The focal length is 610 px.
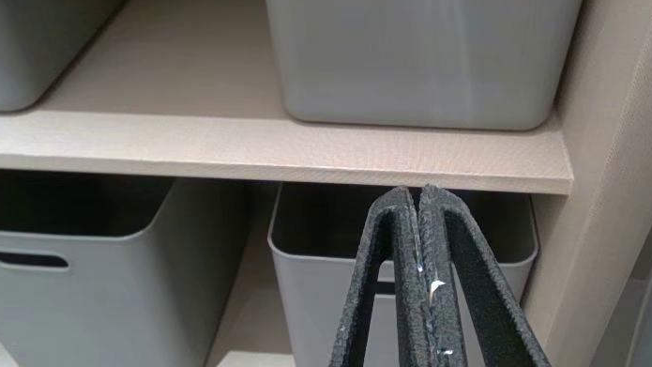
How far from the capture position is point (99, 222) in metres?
0.910

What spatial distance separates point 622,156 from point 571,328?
7.09 inches

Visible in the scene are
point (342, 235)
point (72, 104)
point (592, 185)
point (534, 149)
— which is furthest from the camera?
point (342, 235)

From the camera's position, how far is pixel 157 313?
26.36 inches

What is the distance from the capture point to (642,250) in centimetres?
43.3

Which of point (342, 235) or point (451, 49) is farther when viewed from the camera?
point (342, 235)

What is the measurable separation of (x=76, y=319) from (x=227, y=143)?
0.315 meters

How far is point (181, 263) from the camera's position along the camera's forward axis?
0.682m

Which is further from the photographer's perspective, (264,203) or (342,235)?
(264,203)

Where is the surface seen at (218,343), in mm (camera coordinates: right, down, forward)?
(-149, 221, 838)

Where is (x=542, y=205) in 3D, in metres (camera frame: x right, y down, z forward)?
(0.200, 0.020, 0.547)

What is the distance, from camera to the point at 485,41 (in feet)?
1.496

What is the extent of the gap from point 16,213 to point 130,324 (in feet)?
0.689

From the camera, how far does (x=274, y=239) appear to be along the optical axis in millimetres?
595

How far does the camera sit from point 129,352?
721 millimetres

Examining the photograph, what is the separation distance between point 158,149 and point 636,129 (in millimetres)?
369

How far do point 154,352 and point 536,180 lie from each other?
0.485 metres

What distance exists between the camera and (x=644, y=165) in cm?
38.8

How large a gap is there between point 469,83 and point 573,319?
215 mm

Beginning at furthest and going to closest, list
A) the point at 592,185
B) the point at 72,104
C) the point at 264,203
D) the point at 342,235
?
the point at 264,203
the point at 342,235
the point at 72,104
the point at 592,185

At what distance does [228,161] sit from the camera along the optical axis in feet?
1.658

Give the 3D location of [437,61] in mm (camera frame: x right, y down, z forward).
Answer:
(87, -94, 472)
